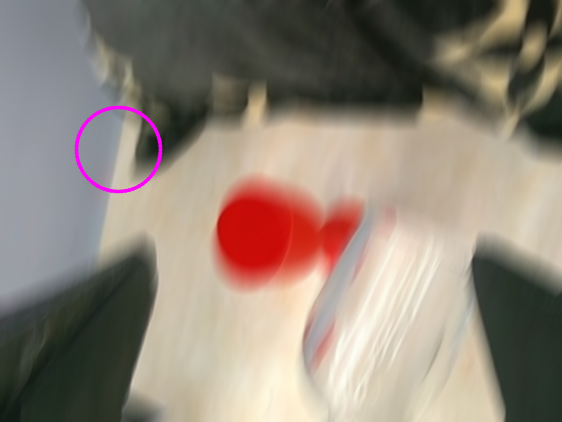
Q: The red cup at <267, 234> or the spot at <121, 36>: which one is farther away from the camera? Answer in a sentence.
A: The more distant is the spot at <121, 36>.
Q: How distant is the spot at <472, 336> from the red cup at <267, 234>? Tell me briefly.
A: About 0.228 meters apart.
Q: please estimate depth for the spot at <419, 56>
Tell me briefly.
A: Maybe 0.431 meters.
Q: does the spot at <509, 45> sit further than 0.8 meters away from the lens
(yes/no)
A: No.
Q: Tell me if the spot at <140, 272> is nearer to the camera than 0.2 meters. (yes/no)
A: Yes.
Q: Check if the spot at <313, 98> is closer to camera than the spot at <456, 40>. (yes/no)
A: No.
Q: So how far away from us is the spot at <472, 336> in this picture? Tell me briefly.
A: 0.509 meters, roughly.
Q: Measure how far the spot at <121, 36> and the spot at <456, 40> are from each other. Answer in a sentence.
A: My estimate is 0.372 meters.
